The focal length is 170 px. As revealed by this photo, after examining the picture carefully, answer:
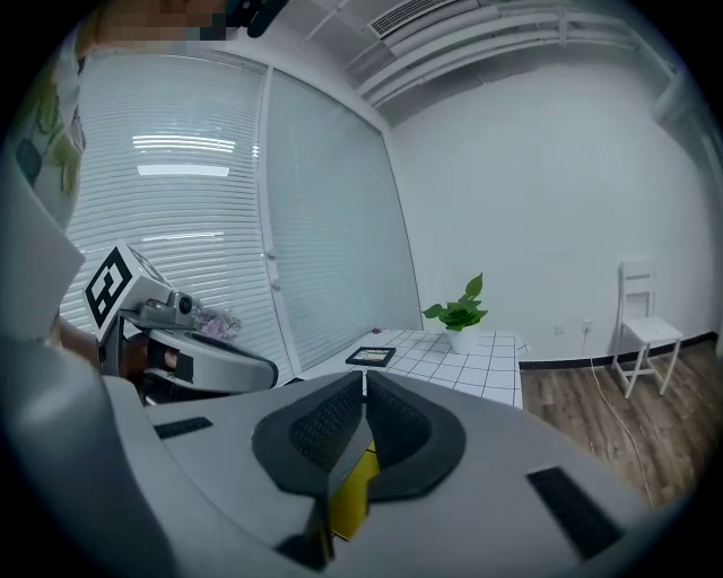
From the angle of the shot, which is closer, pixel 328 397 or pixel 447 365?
pixel 328 397

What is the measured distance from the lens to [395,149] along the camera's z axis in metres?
1.38

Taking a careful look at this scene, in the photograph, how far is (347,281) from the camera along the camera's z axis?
823 mm

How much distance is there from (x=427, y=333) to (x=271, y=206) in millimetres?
821

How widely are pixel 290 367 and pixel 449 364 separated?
529 millimetres

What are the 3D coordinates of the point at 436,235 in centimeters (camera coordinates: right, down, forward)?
(59.3, -42.2, 129.2)

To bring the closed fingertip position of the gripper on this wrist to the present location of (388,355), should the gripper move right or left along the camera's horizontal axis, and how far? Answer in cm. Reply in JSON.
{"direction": "right", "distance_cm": 9.2}

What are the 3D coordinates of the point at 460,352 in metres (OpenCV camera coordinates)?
(0.299, 0.204, 0.468)

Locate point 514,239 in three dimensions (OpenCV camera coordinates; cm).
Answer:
(116.9, -36.7, 104.1)

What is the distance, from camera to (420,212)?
52.13 inches

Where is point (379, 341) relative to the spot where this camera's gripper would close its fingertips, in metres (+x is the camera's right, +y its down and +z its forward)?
(0.075, 0.188, 0.628)

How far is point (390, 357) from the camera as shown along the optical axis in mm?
555

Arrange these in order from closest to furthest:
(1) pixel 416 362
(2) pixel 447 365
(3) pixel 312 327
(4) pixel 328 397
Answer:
(4) pixel 328 397 → (2) pixel 447 365 → (1) pixel 416 362 → (3) pixel 312 327

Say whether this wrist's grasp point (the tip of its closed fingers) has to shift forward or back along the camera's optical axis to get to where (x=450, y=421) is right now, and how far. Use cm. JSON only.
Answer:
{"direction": "back", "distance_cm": 5.7}

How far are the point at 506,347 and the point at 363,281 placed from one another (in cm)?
69.5

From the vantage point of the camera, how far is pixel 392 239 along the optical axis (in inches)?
47.21

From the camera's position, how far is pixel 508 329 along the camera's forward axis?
1.14 metres

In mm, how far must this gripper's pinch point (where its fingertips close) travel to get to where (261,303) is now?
534

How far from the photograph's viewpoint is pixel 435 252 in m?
1.31

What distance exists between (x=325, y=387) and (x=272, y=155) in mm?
868

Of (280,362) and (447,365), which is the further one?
(280,362)

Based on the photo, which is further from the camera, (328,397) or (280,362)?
(280,362)

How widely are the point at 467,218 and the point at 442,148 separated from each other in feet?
2.28

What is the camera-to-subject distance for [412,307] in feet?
4.31

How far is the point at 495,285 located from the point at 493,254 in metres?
0.24

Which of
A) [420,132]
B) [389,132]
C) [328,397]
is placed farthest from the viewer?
[389,132]

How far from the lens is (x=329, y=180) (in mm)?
803
